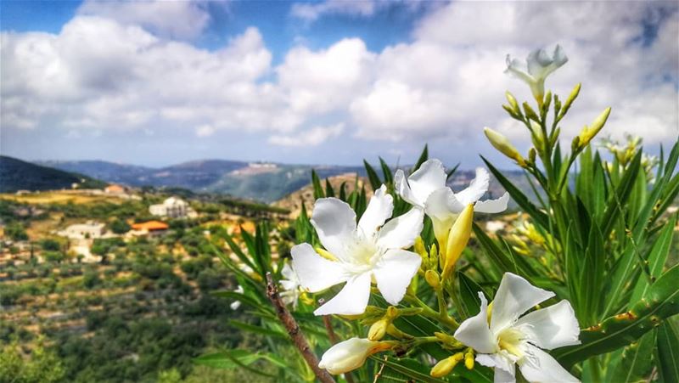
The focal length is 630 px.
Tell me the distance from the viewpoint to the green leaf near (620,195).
approximately 0.370 metres
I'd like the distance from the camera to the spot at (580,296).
approximately 0.306 metres
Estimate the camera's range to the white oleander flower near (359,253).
approximately 0.231 metres
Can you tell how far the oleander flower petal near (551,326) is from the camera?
approximately 0.217 metres
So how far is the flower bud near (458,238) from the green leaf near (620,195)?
approximately 0.198 metres
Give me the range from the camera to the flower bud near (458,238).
approximately 0.217 metres
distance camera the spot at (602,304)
approximately 0.314 metres
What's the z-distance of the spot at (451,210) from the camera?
approximately 0.227 metres
